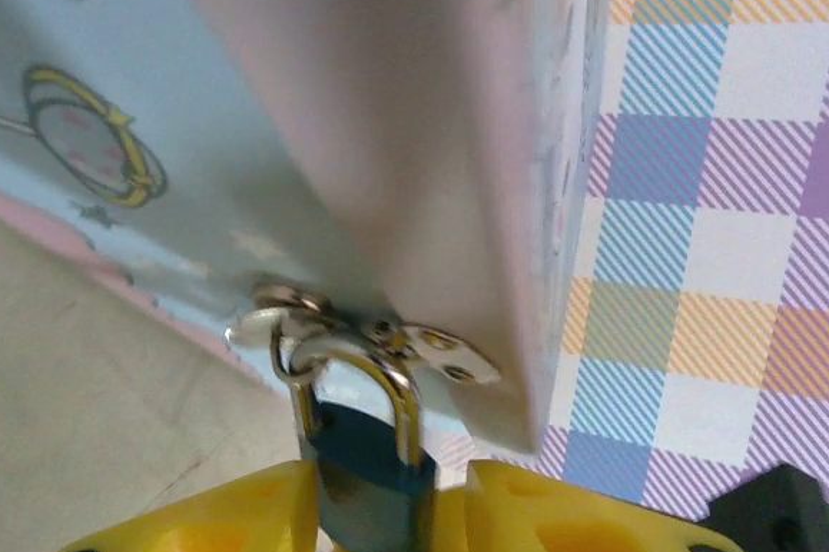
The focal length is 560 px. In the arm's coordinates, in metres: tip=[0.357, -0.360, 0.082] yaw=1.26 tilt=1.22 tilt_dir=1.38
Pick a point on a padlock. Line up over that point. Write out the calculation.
Padlock: pixel (377, 475)
Spot straight below the gripper: (367, 484)
Gap right in the image ≈ -0.005 m
Gap up in the image ≈ 0.006 m
Image right, in the arm's axes = (cos(yaw), sin(yaw)) = (cos(1.26), sin(1.26)) = (0.306, 0.952)
Image up, in the arm's axes = (-sin(yaw), cos(yaw)) = (-0.952, 0.306)
Move = gap right × image right + gap up × image up = -0.005 × (0.306, 0.952) + 0.006 × (-0.952, 0.306) = (-0.007, -0.003) m
New position = tip + move = (0.357, -0.360) + (-0.007, -0.003) = (0.350, -0.363) m
Length of the move = √((-0.007)² + (-0.003)²) = 0.008 m
Lined up before the move (within 0.02 m)? 0.008 < 0.02, so yes
